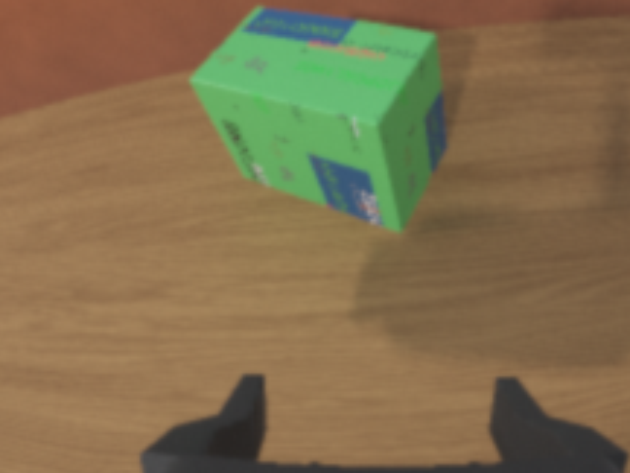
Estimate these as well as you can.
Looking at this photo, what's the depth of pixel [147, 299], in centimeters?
It's about 29.3 centimeters away.
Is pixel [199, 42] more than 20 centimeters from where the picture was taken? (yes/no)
Yes
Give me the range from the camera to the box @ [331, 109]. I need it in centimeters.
Somewhere near 21.5 centimeters.
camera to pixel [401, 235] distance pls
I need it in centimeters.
It's about 27.3 centimeters away.
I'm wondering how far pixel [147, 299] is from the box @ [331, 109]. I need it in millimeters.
It comes to 158 millimeters.
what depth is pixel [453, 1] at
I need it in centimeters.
The depth is 41.3 centimeters.
